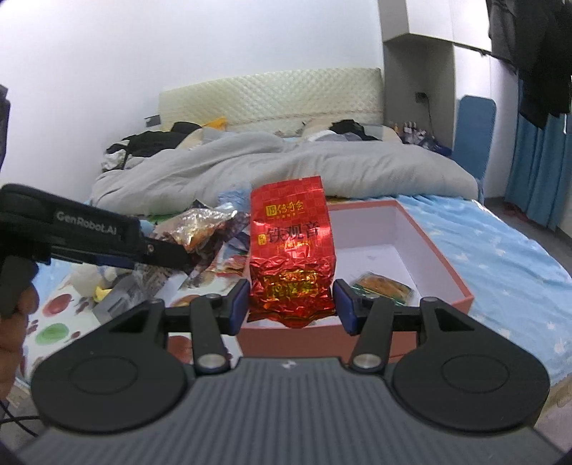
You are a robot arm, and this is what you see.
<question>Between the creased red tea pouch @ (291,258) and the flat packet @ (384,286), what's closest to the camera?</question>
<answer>Looks like the creased red tea pouch.</answer>
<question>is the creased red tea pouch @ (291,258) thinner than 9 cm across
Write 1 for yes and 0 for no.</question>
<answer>1</answer>
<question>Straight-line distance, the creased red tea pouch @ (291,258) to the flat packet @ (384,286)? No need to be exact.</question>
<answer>33 cm or so.</answer>
